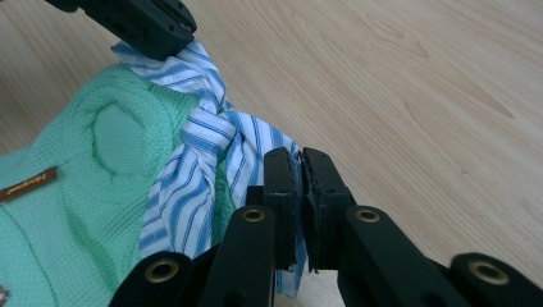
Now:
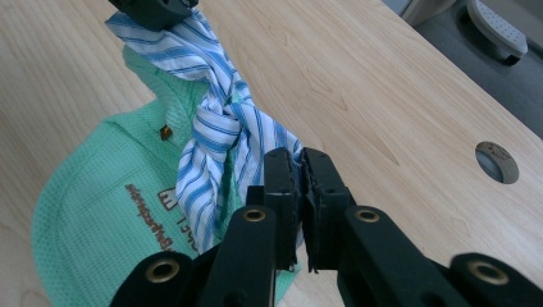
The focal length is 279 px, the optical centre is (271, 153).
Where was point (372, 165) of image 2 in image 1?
[475, 122]
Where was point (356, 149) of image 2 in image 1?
[449, 103]
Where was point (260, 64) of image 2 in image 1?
[307, 17]
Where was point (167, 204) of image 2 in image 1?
hidden
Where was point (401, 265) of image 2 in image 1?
on the gripper
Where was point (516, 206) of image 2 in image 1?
out of view
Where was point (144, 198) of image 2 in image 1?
hidden
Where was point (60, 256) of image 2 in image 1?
[107, 274]
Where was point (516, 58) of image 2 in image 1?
out of view
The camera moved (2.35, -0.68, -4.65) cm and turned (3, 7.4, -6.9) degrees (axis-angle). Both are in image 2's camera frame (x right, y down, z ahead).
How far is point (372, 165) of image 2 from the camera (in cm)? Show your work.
In image 1: (475, 122)
Lens distortion: small
Corrected for the turn = (475, 122) rotated by (-3, -7.4, 6.9) degrees = (425, 159)
Disparity in x = 425 - 372 = 53 px
Pixels from centre = 425 - 271 = 154 px
Depth = (focal length * move right - pixels from centre * move ahead) / disparity = (279 * 2.35 - 154 * (-4.65)) / 53 = (655.65 - (-716.1)) / 53 = 1371.75 / 53 = 25.9 cm
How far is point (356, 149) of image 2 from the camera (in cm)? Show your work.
In image 1: (449, 103)
Lens distortion: small
Corrected for the turn = (449, 103) rotated by (-3, -7.4, 6.9) degrees = (405, 139)
Disparity in x = 405 - 356 = 49 px
Pixels from centre = 405 - 271 = 134 px
Depth = (focal length * move right - pixels from centre * move ahead) / disparity = (279 * 2.35 - 134 * (-4.65)) / 49 = (655.65 - (-623.1)) / 49 = 1278.75 / 49 = 26.1 cm
